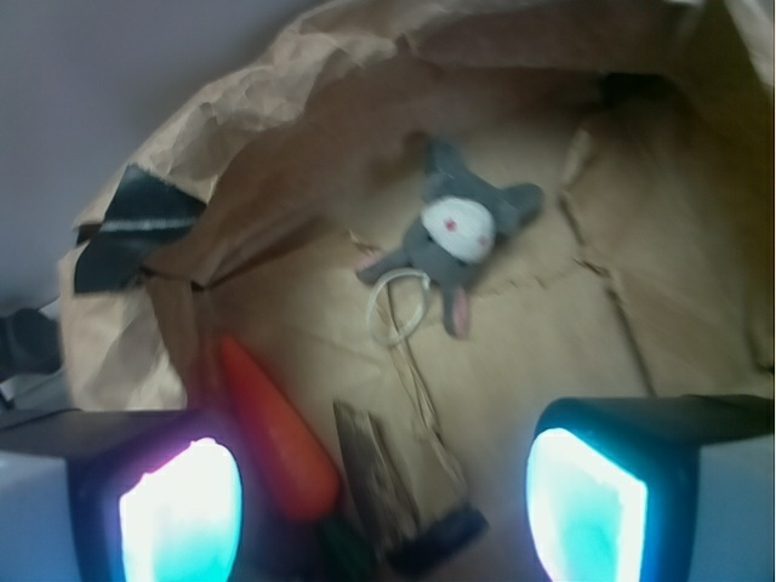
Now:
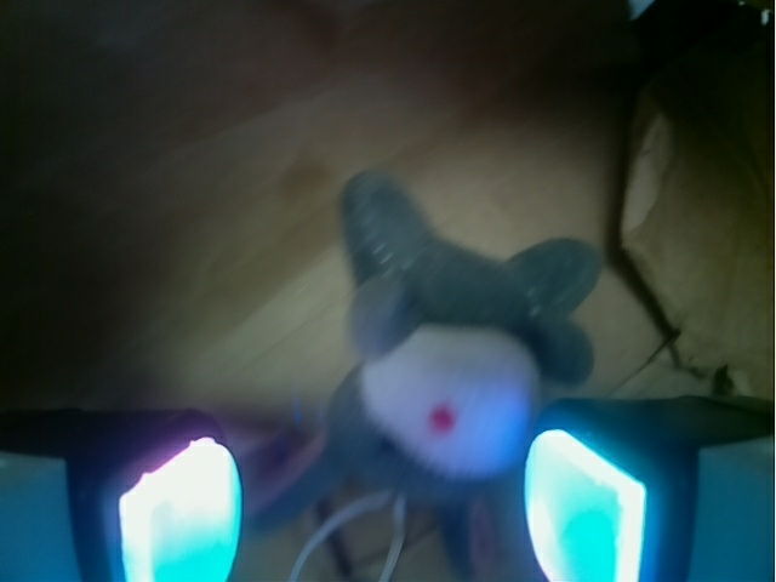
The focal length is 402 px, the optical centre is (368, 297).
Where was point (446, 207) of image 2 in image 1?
[478, 162]
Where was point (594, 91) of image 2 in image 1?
[572, 115]
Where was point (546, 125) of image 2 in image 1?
[540, 129]
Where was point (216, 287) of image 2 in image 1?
[360, 178]
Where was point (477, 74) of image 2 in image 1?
[506, 98]
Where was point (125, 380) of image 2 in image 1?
[309, 212]
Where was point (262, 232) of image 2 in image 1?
[387, 156]
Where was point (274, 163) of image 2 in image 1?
[400, 124]
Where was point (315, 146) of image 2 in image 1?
[420, 120]
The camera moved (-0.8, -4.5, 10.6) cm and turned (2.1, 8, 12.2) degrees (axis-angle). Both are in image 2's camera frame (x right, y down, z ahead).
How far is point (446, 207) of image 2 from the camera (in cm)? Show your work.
In image 1: (478, 162)
Lens distortion: small
With the camera's turn undone = (478, 162) rotated by (-2.1, -8, -12.2) degrees = (391, 167)
Parallax in x = 391 - 446 = -55 px
Pixels from centre = 391 - 368 = 23 px
Depth = (focal length * move right - pixels from centre * move ahead) / parallax = (402 * (-0.8) - 23 * 10.6) / (-55) = (-321.6 - 243.8) / (-55) = -565.4 / (-55) = 10.3 cm
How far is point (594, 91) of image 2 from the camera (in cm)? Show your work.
In image 1: (572, 115)
Lens distortion: too large to triangulate
Estimated depth: about 10.3 cm
